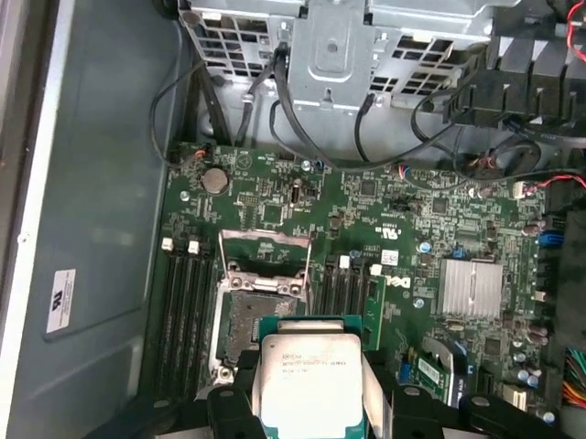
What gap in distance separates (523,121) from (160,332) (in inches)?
11.67

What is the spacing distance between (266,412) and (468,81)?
21.6 cm

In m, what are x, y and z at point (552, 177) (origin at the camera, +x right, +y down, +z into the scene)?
(0.203, -0.035, 0.278)

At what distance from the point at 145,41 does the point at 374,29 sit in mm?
147

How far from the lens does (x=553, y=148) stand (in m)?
0.292

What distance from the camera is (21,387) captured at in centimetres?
15.9

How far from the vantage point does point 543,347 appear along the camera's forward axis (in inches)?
11.01

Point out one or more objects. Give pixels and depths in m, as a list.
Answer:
- flat silvery square cpu (310, 370): 0.155 m

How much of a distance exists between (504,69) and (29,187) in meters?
0.260

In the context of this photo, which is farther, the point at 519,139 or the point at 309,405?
the point at 519,139

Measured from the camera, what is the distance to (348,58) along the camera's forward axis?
0.704 feet

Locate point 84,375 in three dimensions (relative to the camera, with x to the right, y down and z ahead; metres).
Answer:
(-0.122, 0.090, 0.212)

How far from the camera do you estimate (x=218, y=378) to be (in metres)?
0.279

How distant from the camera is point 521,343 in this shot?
0.282 m

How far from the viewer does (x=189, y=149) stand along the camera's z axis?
0.297 meters

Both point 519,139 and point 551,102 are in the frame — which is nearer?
point 551,102

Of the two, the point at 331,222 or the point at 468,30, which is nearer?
the point at 468,30

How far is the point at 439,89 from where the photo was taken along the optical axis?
0.939 feet
